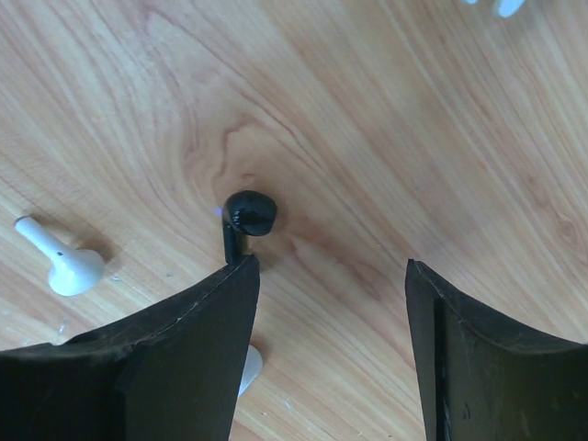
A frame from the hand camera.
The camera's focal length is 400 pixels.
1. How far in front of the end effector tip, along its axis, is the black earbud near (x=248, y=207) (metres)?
about 0.008 metres
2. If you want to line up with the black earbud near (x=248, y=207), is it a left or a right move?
left
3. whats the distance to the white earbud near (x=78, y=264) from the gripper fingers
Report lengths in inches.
about 3.4 inches
